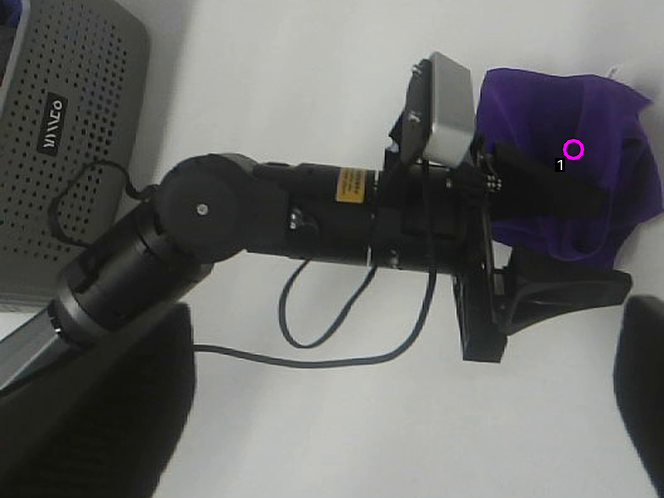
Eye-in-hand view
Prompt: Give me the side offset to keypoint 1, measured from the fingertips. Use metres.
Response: right: 0.138 metres

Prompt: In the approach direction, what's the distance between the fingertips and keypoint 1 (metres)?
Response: 0.353 metres

